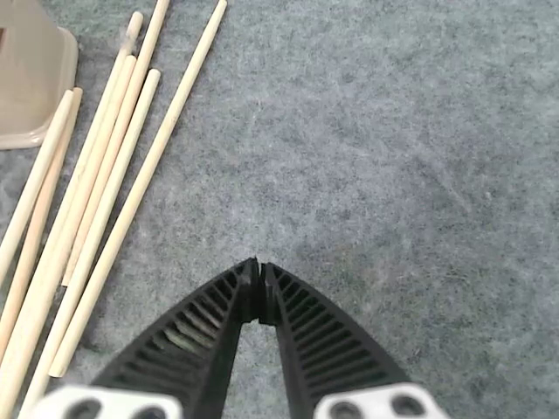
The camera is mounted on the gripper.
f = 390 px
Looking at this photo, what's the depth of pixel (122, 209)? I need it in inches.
6.8 in
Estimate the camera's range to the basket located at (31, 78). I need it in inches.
6.9 in
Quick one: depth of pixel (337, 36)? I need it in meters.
0.203 m
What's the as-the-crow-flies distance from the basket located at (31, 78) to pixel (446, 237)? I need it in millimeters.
194 mm
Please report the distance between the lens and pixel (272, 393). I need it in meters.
0.150 m
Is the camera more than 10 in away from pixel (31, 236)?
No
